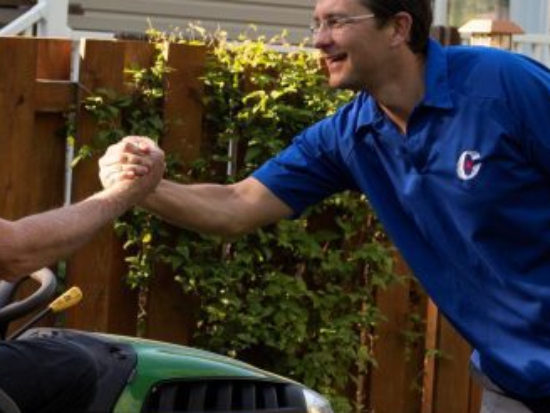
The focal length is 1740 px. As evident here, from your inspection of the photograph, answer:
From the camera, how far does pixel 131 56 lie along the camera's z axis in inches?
228

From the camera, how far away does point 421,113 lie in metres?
4.07

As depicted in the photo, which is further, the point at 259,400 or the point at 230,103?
the point at 230,103

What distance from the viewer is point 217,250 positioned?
582 cm

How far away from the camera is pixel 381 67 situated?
4074 mm

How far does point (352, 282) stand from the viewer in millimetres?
6216

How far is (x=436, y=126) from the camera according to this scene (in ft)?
13.3

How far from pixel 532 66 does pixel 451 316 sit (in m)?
0.61

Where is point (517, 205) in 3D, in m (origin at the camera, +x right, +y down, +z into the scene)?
(0.54, 0.00, 3.96)

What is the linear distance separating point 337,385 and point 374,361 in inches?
9.9

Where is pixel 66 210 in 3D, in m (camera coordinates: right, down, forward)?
(-0.45, 0.01, 3.79)

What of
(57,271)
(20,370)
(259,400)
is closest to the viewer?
(20,370)

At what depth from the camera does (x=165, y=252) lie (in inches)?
226

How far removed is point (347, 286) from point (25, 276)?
2.59 metres

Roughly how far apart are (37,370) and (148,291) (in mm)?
2322

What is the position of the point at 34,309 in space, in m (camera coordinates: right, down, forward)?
(-0.55, 0.23, 3.95)

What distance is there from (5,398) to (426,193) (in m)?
1.43

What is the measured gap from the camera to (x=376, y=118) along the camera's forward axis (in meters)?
4.23

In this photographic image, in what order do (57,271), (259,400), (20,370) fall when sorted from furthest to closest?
1. (57,271)
2. (259,400)
3. (20,370)

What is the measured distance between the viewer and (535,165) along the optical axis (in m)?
3.92

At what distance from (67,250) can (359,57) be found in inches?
33.1

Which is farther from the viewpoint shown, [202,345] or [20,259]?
[202,345]
